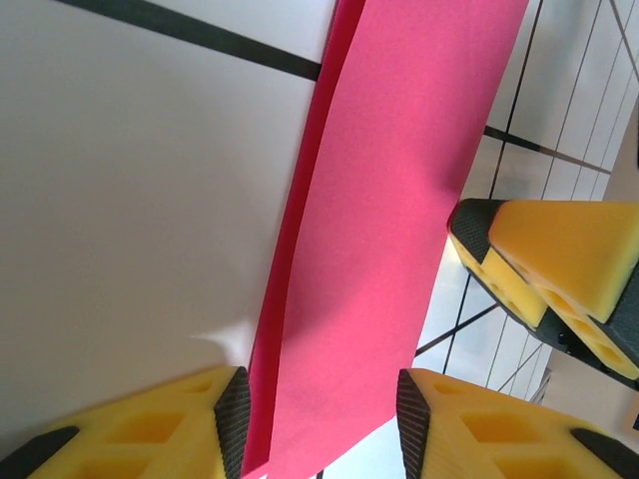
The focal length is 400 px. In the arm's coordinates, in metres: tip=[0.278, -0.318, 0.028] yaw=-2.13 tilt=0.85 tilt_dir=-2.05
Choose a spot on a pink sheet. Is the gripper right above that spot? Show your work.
Pink sheet: at (424, 65)
Going straight down, the gripper lands at: (278, 356)
Offset right in the picture ≈ 0.060 m
Offset up in the picture ≈ 0.070 m
Picture right, in the arm's axes = (cos(yaw), sin(yaw)) = (cos(-2.13), sin(-2.13)) = (-0.531, -0.848)
Picture up, in the arm's axes = (-sin(yaw), cos(yaw)) = (0.848, -0.531)
Move = offset right · picture right + offset up · picture up = 0.060 · (-0.531, -0.848) + 0.070 · (0.848, -0.531) = (0.028, -0.088) m
Goal = tip + move = (0.278, -0.318) + (0.028, -0.088) = (0.306, -0.406) m
Length of the move = √(0.028² + (-0.088)²) = 0.092 m
Lined up (within 0.02 m)? 0.092 ≥ 0.02, so no
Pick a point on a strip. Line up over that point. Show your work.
Strip: at (147, 15)
Going straight down, the gripper lands at: (278, 356)
Offset right in the picture ≈ -0.021 m
Offset up in the picture ≈ 0.077 m
Picture right, in the arm's axes = (cos(yaw), sin(yaw)) = (cos(-2.13), sin(-2.13)) = (-0.531, -0.848)
Picture up, in the arm's axes = (-sin(yaw), cos(yaw)) = (0.848, -0.531)
Move = offset right · picture right + offset up · picture up = -0.021 · (-0.531, -0.848) + 0.077 · (0.848, -0.531) = (0.076, -0.023) m
Goal = tip + move = (0.278, -0.318) + (0.076, -0.023) = (0.354, -0.341) m
Length of the move = √(0.076² + (-0.023)²) = 0.079 m
Lined up before the move (within 0.02 m)? 0.079 ≥ 0.02, so no
